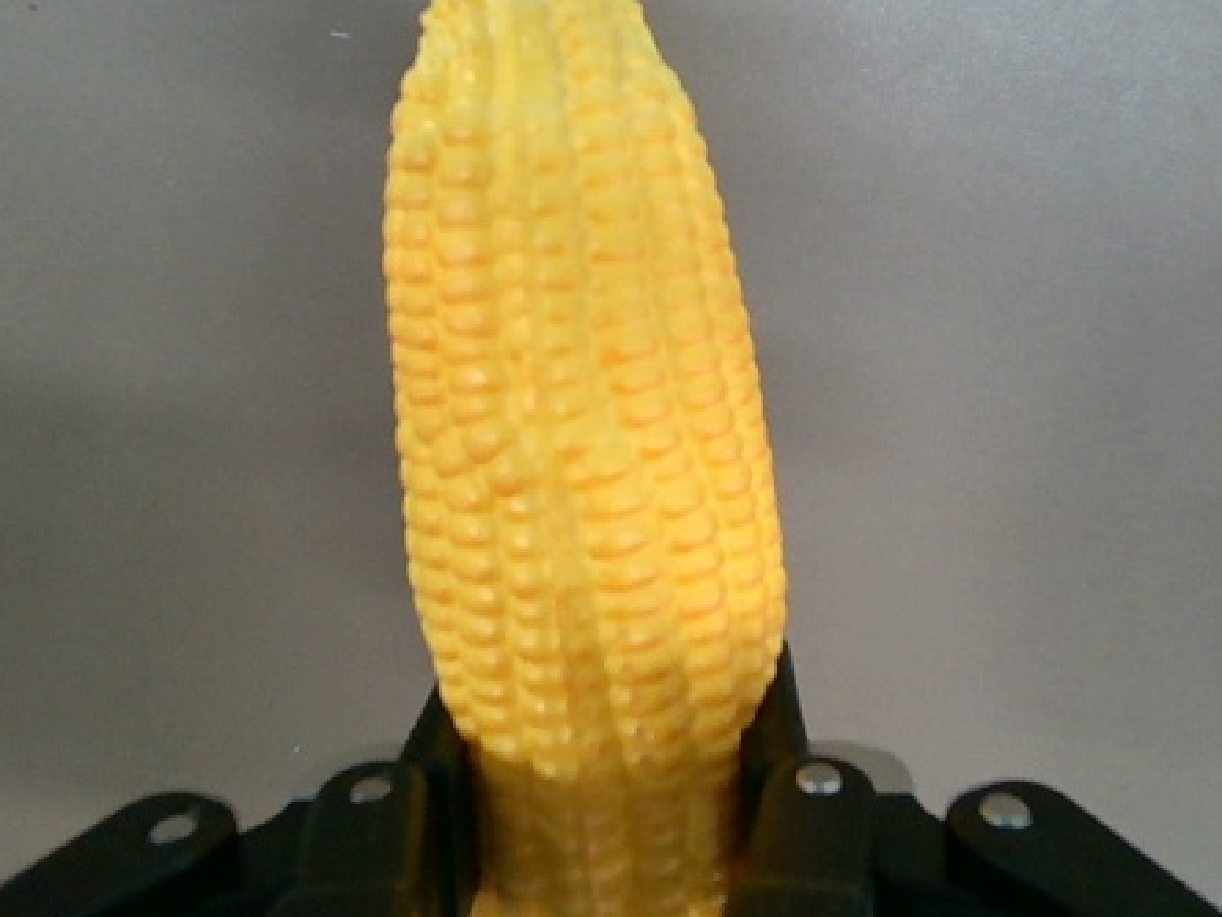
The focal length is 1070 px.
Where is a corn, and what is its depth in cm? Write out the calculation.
Pixel: (586, 457)
Edges: (397, 403), (755, 359)
Size in pixels = sqrt((755 - 397)^2 + (403 - 359)^2) = 361 px
Actual size ≈ 4.3 cm
Depth = focal length * actual size / size in pixels = 1070 * 4.3 / 361 = 12.7 cm
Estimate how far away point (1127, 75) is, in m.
0.259
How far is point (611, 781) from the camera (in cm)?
12.4
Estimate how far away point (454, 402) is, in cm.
12.1
